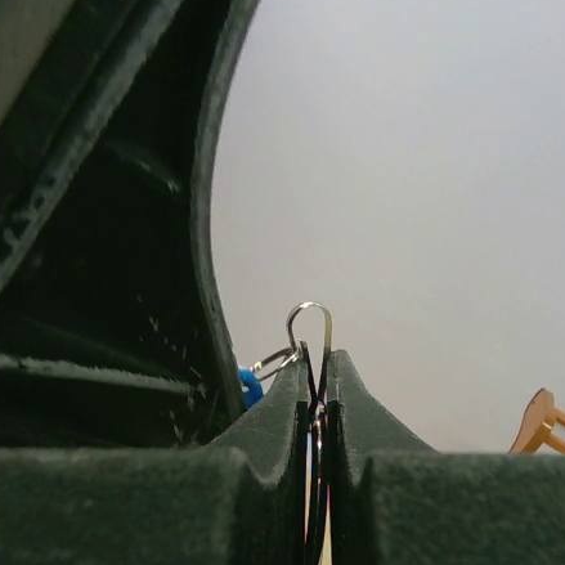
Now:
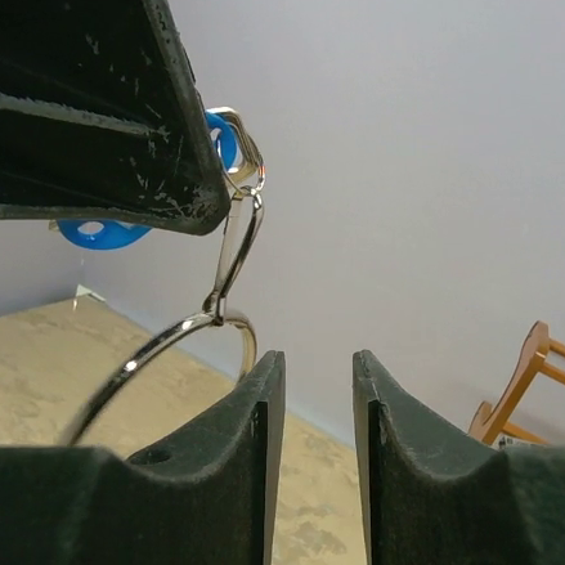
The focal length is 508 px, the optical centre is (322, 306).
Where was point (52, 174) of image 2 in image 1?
moved
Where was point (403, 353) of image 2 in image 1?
[401, 403]
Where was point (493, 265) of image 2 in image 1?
[500, 326]
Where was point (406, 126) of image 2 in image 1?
[427, 181]
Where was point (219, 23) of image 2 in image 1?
[252, 59]
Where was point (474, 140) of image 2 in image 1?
[493, 202]
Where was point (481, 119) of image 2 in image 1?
[502, 182]
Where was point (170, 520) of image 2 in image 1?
on the gripper
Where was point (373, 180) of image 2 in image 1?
[389, 229]
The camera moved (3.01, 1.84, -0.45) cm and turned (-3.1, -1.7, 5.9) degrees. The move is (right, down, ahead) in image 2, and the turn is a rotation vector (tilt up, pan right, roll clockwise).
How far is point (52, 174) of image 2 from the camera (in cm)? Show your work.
Same point in image 1: it moved, so can't triangulate
Depth by eye ≈ 9.8 cm
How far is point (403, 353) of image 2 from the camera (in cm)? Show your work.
Same point in image 1: (401, 403)
Lens distortion: small
Corrected for the turn = (401, 403) rotated by (3.1, 1.7, -5.9) degrees = (424, 366)
Parallax in x = 424 - 403 = 21 px
Pixels from centre = 424 - 322 = 102 px
Depth = (focal length · move right - pixels from centre · move ahead) / parallax = (508 · 3.01 - 102 · (-0.45)) / 21 = (1529.08 - (-45.9)) / 21 = 1574.98 / 21 = 75.0 cm
